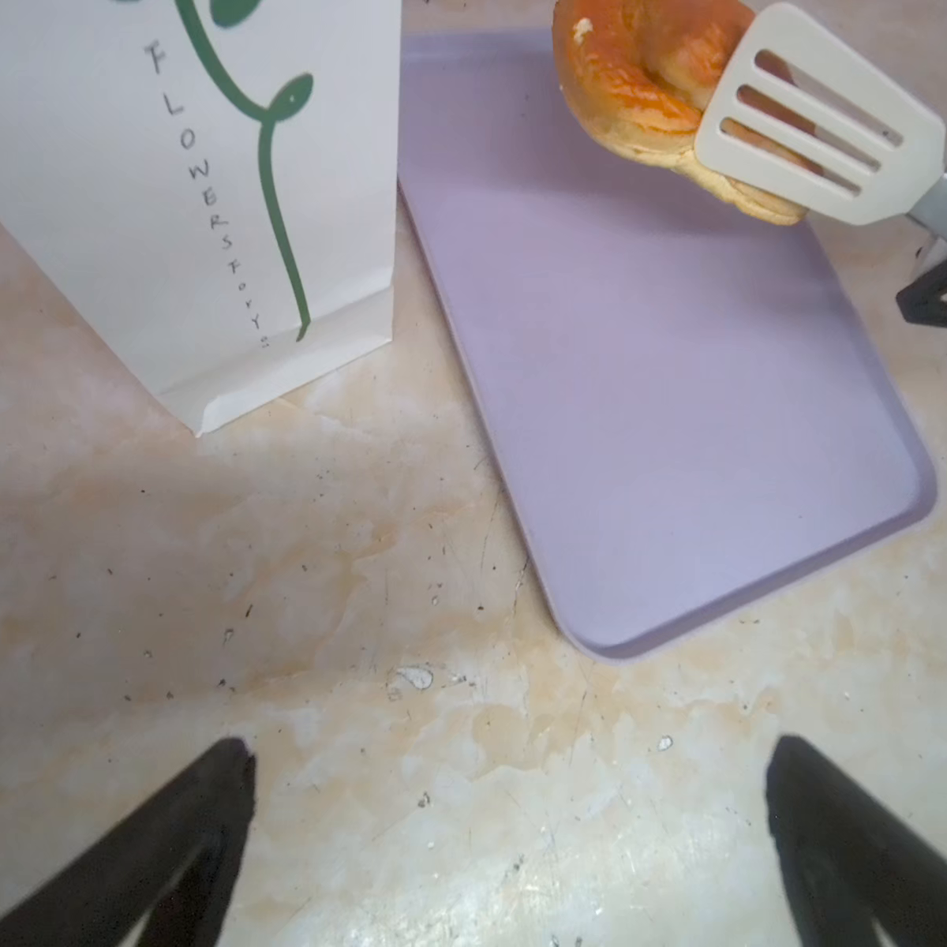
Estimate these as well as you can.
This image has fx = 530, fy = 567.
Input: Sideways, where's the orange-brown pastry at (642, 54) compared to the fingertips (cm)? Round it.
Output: It's 6 centimeters to the right.
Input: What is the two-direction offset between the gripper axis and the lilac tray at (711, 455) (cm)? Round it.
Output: It's 12 centimeters to the right and 5 centimeters down in the gripper's frame.
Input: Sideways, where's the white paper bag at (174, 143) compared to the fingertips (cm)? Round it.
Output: It's 8 centimeters to the left.
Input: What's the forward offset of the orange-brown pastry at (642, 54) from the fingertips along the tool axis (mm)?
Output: Approximately 216 millimeters.
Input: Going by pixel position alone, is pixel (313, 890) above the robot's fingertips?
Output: No.
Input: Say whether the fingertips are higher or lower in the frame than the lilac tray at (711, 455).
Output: The fingertips are lower in the frame.
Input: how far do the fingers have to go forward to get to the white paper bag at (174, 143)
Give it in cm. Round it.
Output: That'd be 9 centimeters.
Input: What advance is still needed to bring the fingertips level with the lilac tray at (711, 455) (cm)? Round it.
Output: Around 22 centimeters to go.
